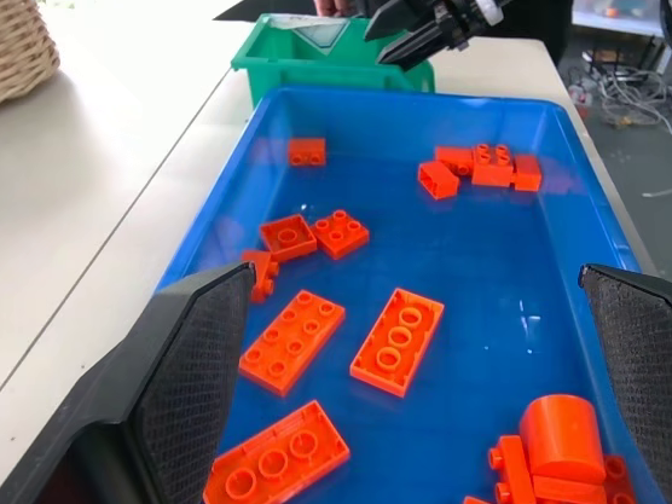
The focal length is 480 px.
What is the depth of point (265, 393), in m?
0.235
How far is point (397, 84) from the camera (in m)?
0.376
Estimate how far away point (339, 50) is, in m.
0.472
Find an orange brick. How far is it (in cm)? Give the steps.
Position in the image: (284, 349)
Edge pixels: (270, 324), (314, 357)
Span in pixels = √((314 − 270)² + (357 − 324)²) = 55 px
Physical span ≈ 3.0 cm
Distance from the camera = focal length × physical span / span in pixels = 480 × 3.0 / 55 = 26.2 cm
